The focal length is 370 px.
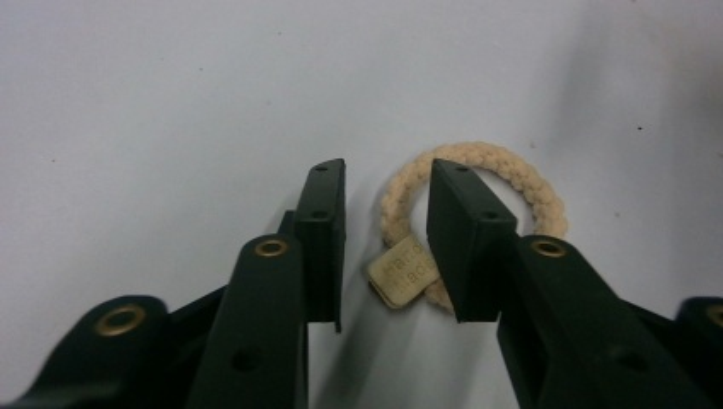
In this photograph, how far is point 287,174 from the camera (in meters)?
0.12

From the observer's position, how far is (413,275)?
9.8cm

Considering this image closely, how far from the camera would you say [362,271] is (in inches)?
4.10

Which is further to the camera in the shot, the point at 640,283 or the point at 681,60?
the point at 681,60

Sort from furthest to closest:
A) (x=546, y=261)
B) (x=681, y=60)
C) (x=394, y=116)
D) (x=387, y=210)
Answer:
(x=681, y=60)
(x=394, y=116)
(x=387, y=210)
(x=546, y=261)

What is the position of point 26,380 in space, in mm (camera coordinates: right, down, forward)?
(-76, 40, 83)

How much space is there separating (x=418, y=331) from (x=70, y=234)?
9.8 cm

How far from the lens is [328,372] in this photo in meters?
0.09

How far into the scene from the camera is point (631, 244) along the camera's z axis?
118mm

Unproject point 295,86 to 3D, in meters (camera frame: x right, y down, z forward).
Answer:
(-0.024, -0.043, 0.134)

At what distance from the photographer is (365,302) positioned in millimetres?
100

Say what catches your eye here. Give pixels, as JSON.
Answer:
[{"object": "ring", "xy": [549, 208]}]

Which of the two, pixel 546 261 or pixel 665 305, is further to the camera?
pixel 665 305

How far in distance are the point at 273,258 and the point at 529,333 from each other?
4.5 cm

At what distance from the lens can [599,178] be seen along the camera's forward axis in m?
0.13

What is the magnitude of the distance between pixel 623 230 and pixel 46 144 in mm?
184

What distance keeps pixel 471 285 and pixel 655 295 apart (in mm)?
78

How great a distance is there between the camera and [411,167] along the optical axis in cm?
11.4
